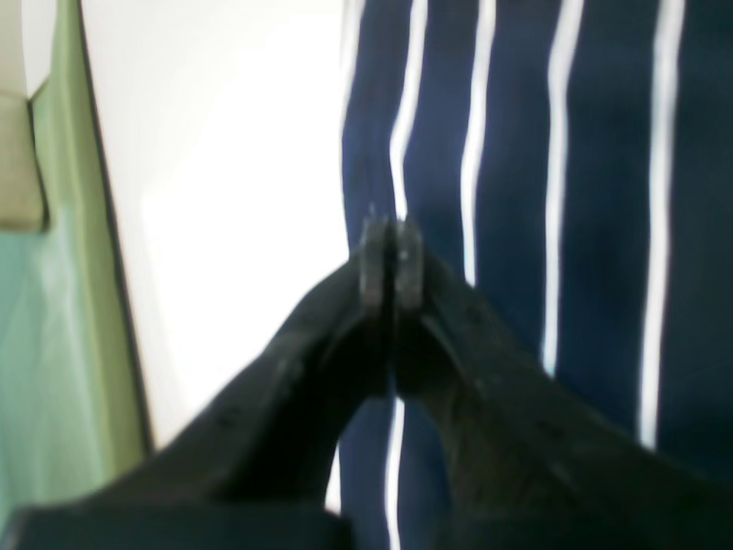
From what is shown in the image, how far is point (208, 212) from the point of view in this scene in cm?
22.0

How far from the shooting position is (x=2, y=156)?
29.4 centimetres

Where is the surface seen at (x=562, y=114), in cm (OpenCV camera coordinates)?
(5.9, -4.8, 12.1)

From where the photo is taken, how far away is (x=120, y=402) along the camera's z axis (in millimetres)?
256

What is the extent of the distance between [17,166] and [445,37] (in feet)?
1.01

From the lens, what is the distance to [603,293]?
0.382ft

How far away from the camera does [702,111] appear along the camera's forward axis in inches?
4.03

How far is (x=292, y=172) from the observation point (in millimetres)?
186

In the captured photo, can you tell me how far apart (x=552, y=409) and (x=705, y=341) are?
2.99 inches

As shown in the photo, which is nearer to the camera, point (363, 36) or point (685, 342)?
point (685, 342)

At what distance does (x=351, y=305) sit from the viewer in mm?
86

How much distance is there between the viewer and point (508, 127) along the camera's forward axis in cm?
12.9

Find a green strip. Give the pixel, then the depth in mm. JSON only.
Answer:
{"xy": [75, 306], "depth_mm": 269}

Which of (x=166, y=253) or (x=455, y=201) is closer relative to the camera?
(x=455, y=201)

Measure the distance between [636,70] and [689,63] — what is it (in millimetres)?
13

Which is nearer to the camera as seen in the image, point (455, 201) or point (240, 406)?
point (240, 406)

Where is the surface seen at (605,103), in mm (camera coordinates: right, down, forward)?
(69, -49, 114)

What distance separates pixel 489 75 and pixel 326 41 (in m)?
0.08
